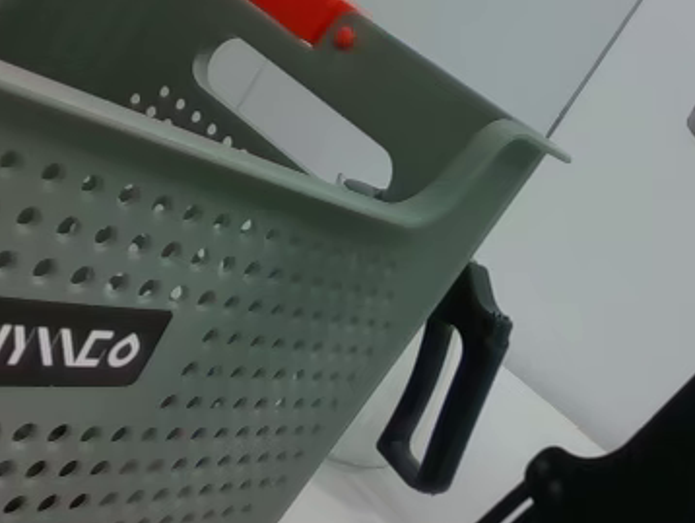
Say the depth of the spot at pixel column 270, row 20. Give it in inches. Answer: 18.7 inches.
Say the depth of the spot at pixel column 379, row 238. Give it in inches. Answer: 12.7 inches.
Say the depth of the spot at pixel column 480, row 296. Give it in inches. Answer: 21.6 inches.
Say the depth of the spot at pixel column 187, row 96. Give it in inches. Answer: 19.3 inches.
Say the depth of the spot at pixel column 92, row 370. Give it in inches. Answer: 10.7 inches.
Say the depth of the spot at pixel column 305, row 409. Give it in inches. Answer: 14.0 inches.
